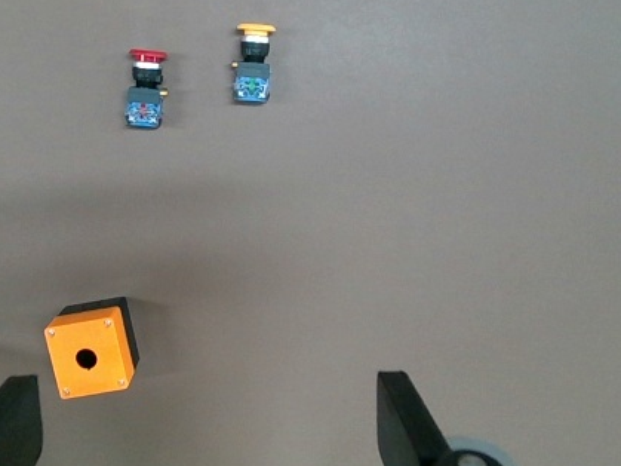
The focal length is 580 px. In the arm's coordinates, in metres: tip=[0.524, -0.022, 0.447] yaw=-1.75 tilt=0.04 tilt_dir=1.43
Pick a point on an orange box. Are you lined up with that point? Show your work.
Orange box: pixel (89, 339)
Going straight down, the gripper lands at: (249, 180)
Error right in the image ≈ -0.161 m
Error up in the image ≈ -0.151 m
Image right, in the arm's axes = (cos(yaw), sin(yaw)) = (cos(-1.75), sin(-1.75)) = (-0.178, -0.984)
Image up, in the arm's axes = (-sin(yaw), cos(yaw)) = (0.984, -0.178)
Move = error right × image right + error up × image up = -0.161 × (-0.178, -0.984) + (-0.151) × (0.984, -0.178) = (-0.120, 0.185) m
Target = tip + move = (0.524, -0.022) + (-0.120, 0.185) = (0.404, 0.163) m
Distance to move = √((-0.120)² + 0.185²) = 0.221 m
Lined up (within 0.02 m)? 0.221 ≥ 0.02, so no
